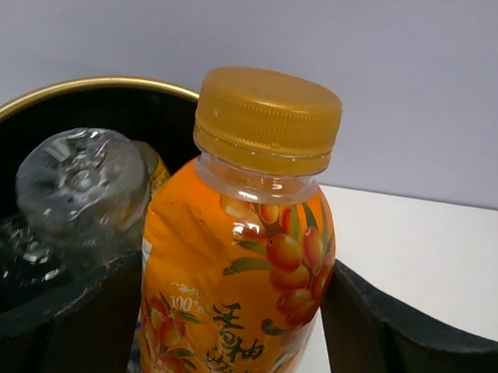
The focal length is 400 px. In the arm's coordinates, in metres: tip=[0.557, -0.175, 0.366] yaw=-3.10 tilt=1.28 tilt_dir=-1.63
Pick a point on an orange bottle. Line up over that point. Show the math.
Orange bottle: at (237, 276)
Where the gripper would land: (231, 262)
Gap right in the image ≈ -0.011 m
Gap up in the image ≈ -0.015 m
Image right, in the arm's axes = (cos(yaw), sin(yaw)) = (cos(-3.10), sin(-3.10)) = (-0.999, -0.042)
Image up, in the arm's axes = (-sin(yaw), cos(yaw)) = (0.042, -0.999)
Move = gap right * image right + gap up * image up = -0.011 * (-0.999, -0.042) + (-0.015) * (0.042, -0.999) = (0.010, 0.015) m
New position = tip + move = (0.557, -0.175) + (0.010, 0.015) = (0.567, -0.160) m
Length of the move = sqrt(0.010^2 + 0.015^2) = 0.018 m
Lined up before moving (within 0.02 m)? 0.018 < 0.02, so yes
